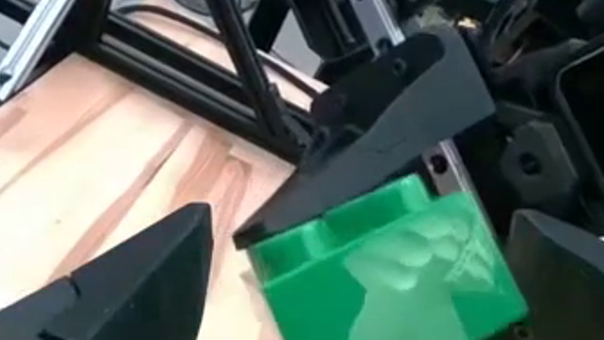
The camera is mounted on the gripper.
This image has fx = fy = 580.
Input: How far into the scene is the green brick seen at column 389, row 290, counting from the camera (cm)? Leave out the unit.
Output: 7.7
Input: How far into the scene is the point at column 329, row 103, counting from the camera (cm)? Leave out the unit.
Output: 18.9
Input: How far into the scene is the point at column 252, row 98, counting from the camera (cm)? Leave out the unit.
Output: 57.4
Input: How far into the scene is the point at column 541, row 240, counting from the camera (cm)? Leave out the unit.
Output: 9.4
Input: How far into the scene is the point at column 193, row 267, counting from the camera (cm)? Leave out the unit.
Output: 9.5
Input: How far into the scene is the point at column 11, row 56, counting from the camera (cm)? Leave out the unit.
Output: 50.5
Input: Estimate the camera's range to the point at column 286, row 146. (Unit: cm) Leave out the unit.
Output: 59.8
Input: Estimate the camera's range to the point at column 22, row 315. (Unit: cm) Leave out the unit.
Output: 6.6
